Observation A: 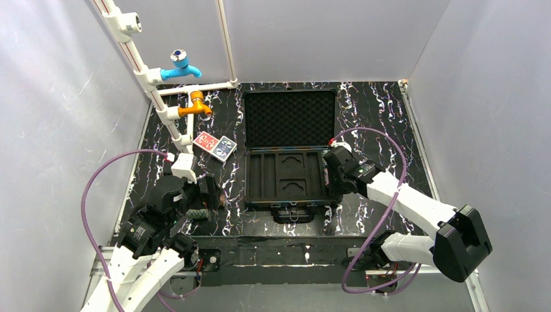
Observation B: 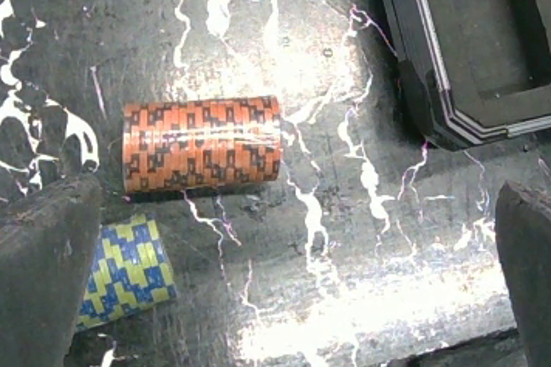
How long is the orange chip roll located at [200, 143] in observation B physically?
about 6.7 centimeters
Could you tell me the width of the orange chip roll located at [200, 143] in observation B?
about 3.8 centimeters
